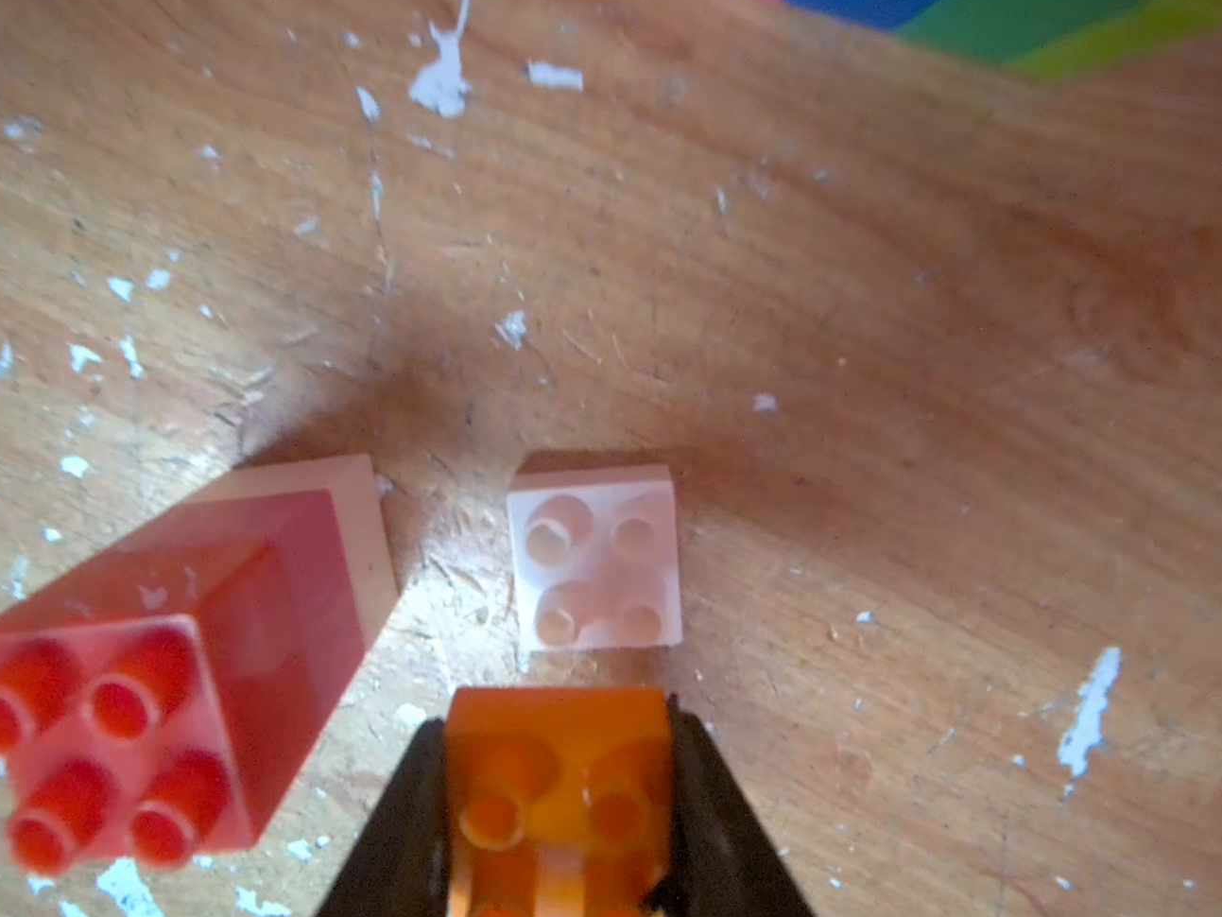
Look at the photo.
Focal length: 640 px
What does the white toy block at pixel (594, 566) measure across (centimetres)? 3.2
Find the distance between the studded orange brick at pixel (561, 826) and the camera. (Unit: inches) 3.4
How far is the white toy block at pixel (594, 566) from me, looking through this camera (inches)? 5.0
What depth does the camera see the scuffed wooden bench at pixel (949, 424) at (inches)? 4.8
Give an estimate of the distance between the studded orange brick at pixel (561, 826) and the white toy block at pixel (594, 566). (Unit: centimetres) 4.7
